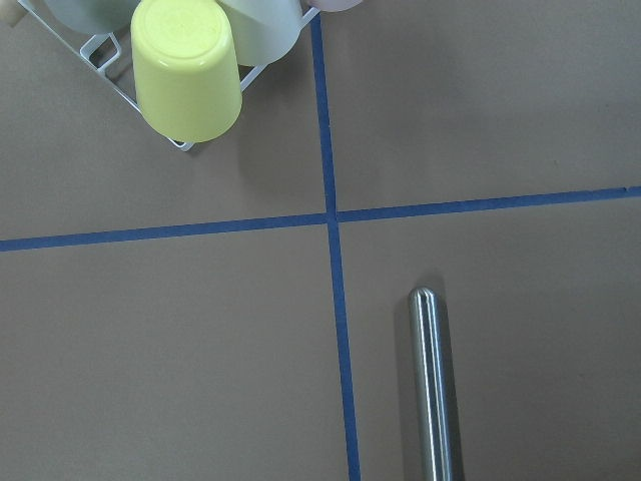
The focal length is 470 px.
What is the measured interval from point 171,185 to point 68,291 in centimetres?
13.2

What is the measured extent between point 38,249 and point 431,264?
1.164 feet

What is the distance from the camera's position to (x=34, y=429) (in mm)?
412

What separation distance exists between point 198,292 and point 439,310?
215mm

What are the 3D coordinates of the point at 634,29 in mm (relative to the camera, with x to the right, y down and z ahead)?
(289, -197, 426)

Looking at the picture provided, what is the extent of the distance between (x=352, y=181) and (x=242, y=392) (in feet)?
0.692

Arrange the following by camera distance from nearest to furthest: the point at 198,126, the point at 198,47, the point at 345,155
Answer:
the point at 198,47 → the point at 198,126 → the point at 345,155

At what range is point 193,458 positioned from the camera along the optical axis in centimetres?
40.8

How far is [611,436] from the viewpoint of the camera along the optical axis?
404mm

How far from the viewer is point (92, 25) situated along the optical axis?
0.344m

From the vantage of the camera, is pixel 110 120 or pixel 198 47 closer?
pixel 198 47

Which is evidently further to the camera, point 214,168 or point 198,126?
point 214,168

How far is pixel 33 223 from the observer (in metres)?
0.423

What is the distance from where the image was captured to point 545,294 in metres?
0.413

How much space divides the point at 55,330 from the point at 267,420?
207 mm

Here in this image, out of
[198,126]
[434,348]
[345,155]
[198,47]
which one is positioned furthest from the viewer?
[345,155]

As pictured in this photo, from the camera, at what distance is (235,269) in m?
0.418

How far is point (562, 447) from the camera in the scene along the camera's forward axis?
405 millimetres

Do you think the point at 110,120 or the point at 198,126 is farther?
the point at 110,120

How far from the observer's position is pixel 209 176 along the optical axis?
423 millimetres

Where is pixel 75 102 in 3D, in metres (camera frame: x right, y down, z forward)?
(-0.227, -0.130, 0.429)

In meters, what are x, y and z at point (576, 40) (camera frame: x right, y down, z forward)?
(0.235, -0.186, 0.426)

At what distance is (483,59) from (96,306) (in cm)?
41.6
